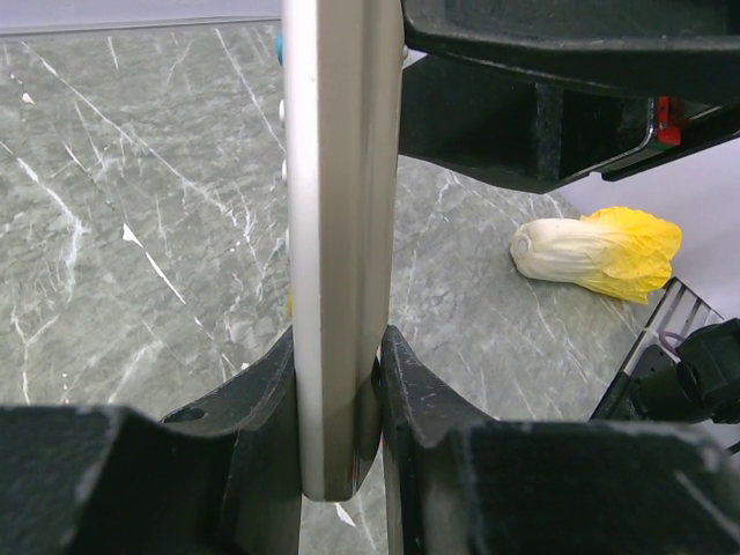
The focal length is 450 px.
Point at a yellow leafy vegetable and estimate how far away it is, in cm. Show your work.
Position in the image: (618, 251)
Edges: (518, 228), (670, 263)
Apparent size = sqrt((670 - 518)^2 + (263 - 228)^2) = 156 px
Actual size ≈ 19.3 cm
Distance from the camera = focal length * actual size / apparent size = 450 * 19.3 / 156 = 55.7 cm
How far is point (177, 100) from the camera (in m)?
0.529
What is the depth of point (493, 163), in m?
0.152
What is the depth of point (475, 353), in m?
0.477
